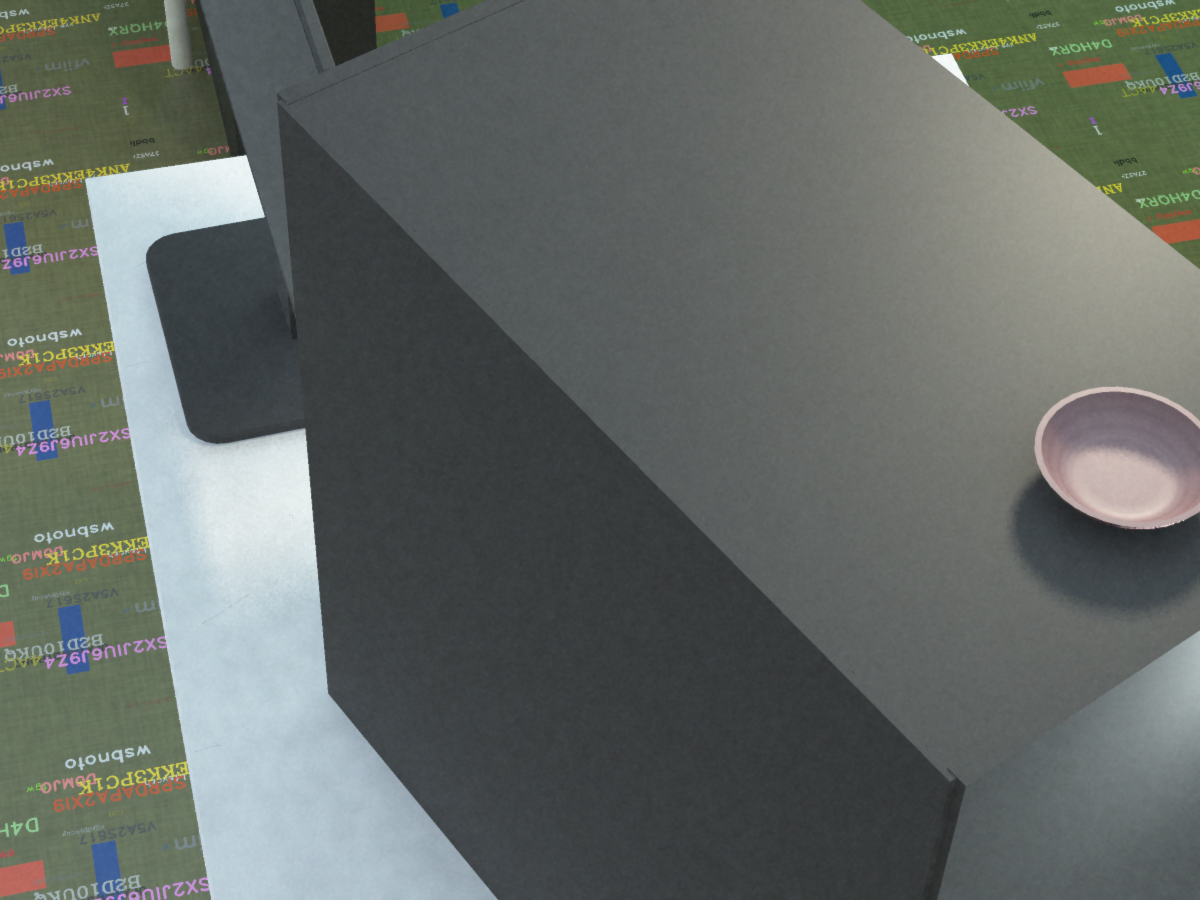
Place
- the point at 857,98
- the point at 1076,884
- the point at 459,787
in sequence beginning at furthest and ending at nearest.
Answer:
the point at 459,787, the point at 857,98, the point at 1076,884

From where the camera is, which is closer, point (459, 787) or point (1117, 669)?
point (1117, 669)

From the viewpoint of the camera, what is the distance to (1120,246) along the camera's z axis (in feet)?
4.019

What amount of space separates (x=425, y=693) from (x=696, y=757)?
0.326m

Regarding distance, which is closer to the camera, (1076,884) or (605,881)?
(1076,884)

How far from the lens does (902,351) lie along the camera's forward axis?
1.173 m

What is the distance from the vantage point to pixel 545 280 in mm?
1197

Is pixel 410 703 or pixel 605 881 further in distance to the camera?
pixel 410 703

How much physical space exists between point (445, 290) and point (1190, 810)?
0.446 meters

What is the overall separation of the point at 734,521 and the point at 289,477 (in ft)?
2.439

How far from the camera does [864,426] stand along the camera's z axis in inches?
44.91

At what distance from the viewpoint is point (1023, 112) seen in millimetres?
3341

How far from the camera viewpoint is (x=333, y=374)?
138.6 centimetres

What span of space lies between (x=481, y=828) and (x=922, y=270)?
506 millimetres

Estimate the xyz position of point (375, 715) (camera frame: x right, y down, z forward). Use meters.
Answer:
(-0.144, 0.171, 1.601)

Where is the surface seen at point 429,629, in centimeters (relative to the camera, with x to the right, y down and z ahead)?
(-9.9, 10.4, 144.4)

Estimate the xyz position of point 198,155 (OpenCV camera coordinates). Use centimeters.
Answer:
(-52.1, -38.2, 323.3)

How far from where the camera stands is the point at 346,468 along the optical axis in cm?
143.7

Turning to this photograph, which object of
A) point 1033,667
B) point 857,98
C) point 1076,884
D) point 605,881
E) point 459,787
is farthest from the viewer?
point 459,787

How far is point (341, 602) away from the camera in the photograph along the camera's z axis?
1.555m

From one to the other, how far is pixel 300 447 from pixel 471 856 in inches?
14.85

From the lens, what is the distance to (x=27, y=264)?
3.092 meters

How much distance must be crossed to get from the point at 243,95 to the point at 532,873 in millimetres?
609
